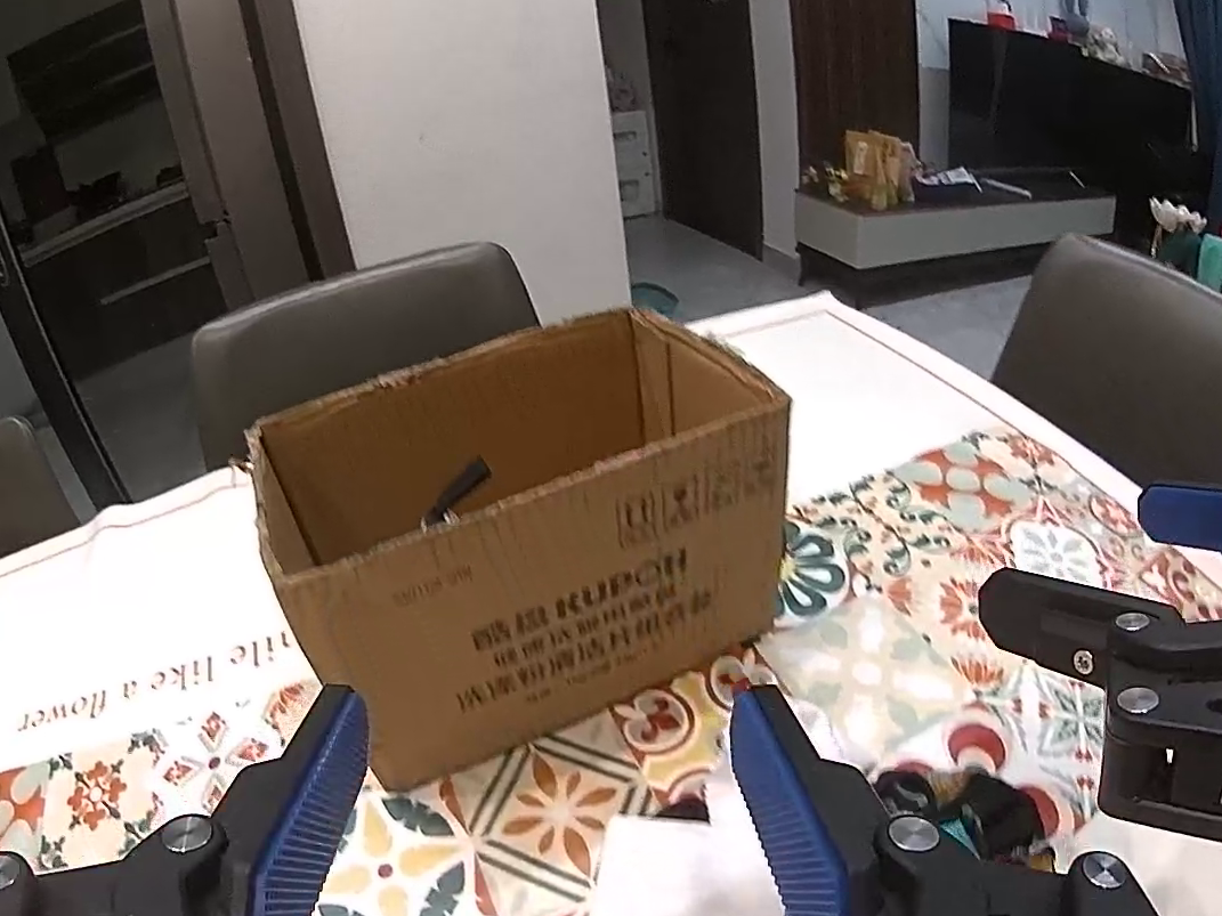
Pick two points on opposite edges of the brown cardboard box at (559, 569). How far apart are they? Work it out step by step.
Real size ~ 20.2 cm
Opposite edges: (477, 349), (609, 702)
Apparent size = sqrt((609 - 477)**2 + (702 - 349)**2) = 377 px
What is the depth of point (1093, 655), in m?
0.097
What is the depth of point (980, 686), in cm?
32.7
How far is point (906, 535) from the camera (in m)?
0.427
